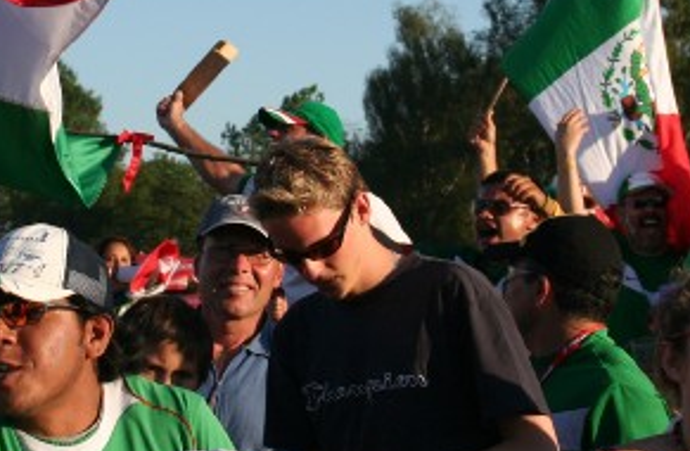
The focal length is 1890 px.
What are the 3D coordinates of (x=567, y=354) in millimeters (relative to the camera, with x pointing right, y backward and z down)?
(625, -5291, 362)

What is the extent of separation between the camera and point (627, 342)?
26.8 feet

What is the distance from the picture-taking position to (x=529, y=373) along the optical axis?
4467 millimetres

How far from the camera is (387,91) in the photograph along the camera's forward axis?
72.5 metres

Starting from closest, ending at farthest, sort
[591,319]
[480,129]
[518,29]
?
1. [591,319]
2. [480,129]
3. [518,29]

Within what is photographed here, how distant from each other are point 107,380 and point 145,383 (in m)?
0.12

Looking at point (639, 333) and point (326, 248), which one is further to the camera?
point (639, 333)

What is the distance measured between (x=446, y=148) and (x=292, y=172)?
65.2 metres

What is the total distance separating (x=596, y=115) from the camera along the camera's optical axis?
389 inches

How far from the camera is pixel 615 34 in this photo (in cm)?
1006

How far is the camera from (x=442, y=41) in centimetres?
7237

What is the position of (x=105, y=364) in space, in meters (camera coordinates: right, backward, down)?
(-0.55, -4.39, 0.32)

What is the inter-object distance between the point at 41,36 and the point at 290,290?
167 centimetres

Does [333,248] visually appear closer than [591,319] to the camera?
Yes

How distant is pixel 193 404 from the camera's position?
14.8ft

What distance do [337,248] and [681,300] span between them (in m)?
0.82

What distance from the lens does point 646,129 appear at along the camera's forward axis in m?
9.83

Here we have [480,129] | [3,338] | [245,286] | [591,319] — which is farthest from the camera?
[480,129]

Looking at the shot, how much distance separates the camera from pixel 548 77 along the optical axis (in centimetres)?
1009

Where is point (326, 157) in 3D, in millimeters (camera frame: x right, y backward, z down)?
(-45, -4527, -162)

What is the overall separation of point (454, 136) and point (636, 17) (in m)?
59.4

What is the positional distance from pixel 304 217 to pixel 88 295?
0.54 metres

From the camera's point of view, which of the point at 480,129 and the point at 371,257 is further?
the point at 480,129
